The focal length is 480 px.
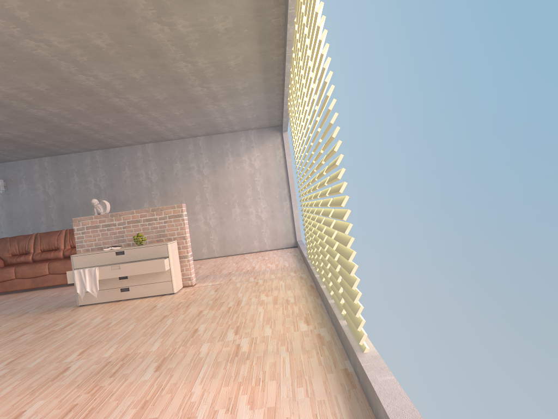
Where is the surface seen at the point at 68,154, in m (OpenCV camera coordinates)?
(-4.24, -1.12, 9.76)

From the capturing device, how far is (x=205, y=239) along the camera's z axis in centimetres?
978

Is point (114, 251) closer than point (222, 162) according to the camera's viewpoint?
Yes

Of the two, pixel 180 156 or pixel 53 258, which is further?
pixel 180 156

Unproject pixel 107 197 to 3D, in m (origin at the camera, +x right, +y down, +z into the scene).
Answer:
(-3.47, -0.25, 9.78)

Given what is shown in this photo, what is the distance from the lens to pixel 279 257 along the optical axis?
324 inches

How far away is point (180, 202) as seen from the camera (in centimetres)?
977

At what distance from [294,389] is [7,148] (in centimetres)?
791

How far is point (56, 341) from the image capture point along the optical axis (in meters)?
3.97

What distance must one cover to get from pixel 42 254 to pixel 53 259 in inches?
12.9

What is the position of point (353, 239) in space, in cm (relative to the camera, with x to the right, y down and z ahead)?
(34, 14, 223)

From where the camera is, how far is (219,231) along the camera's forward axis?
9775 millimetres

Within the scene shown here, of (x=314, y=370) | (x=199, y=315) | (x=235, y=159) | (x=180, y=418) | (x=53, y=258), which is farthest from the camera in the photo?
(x=235, y=159)

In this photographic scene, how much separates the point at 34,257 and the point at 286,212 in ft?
15.5

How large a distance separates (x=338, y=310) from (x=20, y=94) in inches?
173

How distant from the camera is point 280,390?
2.28 metres

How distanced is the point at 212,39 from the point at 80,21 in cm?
119

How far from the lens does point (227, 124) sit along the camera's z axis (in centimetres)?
883

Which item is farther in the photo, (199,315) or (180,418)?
(199,315)

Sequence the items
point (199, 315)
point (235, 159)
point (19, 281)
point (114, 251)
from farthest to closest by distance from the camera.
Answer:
1. point (235, 159)
2. point (19, 281)
3. point (114, 251)
4. point (199, 315)

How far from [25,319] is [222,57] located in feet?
11.6

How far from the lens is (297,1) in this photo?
3156mm

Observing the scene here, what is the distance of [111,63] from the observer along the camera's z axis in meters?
4.75
